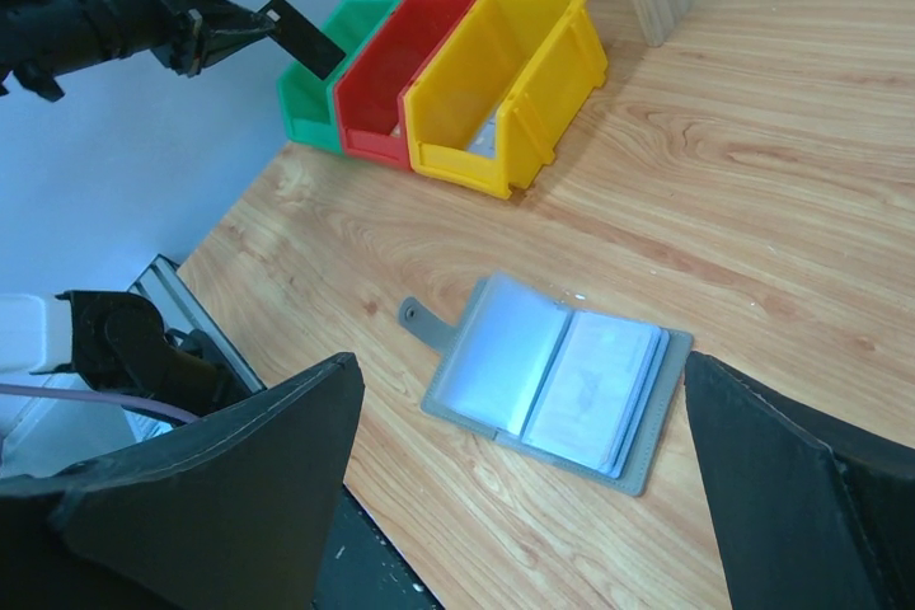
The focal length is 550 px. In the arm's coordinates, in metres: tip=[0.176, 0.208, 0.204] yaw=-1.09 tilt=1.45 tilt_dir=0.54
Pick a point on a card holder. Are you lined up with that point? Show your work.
Card holder: at (494, 425)
Where the gripper would land, going straight down: (667, 506)
Gap right in the picture ≈ -0.099 m
Gap up in the picture ≈ 0.056 m
Picture right, in the arm's axes = (cos(yaw), sin(yaw)) = (cos(-1.09), sin(-1.09)) = (0.462, -0.887)
Picture up, in the arm's axes = (-sin(yaw), cos(yaw)) = (0.887, 0.462)
Move = gap right × picture right + gap up × picture up = -0.099 × (0.462, -0.887) + 0.056 × (0.887, 0.462) = (0.004, 0.114) m
New position = tip + move = (0.176, 0.208) + (0.004, 0.114) = (0.180, 0.322) m
Distance to move = √(0.004² + 0.114²) = 0.114 m
Lined up (within 0.02 m)? 0.114 ≥ 0.02, so no
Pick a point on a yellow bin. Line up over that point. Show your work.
Yellow bin: at (521, 79)
Where the gripper would land, going straight down: (667, 506)
Gap right in the picture ≈ -0.049 m
Gap up in the picture ≈ 0.297 m
Picture right, in the arm's axes = (cos(yaw), sin(yaw)) = (cos(-1.09), sin(-1.09)) = (0.462, -0.887)
Picture up, in the arm's axes = (-sin(yaw), cos(yaw)) = (0.887, 0.462)
Move = gap right × picture right + gap up × picture up = -0.049 × (0.462, -0.887) + 0.297 × (0.887, 0.462) = (0.241, 0.181) m
New position = tip + move = (0.176, 0.208) + (0.241, 0.181) = (0.417, 0.389) m
Distance to move = √(0.241² + 0.181²) = 0.301 m
Lined up before the move (within 0.02 m)? 0.301 ≥ 0.02, so no
